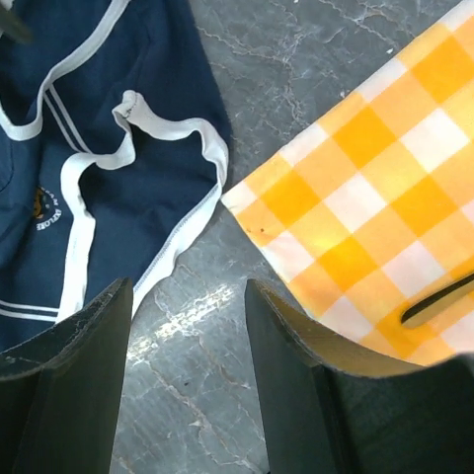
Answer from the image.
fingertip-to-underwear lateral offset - Left: 64 mm
